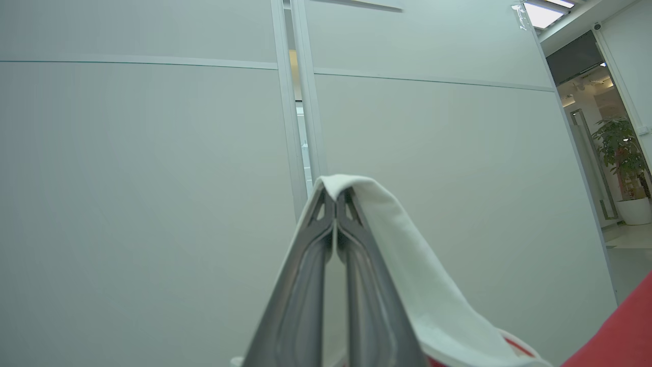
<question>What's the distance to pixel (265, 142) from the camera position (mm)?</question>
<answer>Roughly 475 millimetres.</answer>
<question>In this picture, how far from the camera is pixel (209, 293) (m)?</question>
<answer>Its depth is about 0.401 metres.</answer>
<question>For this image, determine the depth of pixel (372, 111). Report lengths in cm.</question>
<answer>It's 55.3 centimetres away.</answer>
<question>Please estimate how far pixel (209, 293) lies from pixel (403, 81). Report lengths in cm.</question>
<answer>About 60.9 centimetres.</answer>
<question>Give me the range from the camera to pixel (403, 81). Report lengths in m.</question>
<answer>0.610 metres or so.</answer>
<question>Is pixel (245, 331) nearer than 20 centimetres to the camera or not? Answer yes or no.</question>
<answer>no</answer>
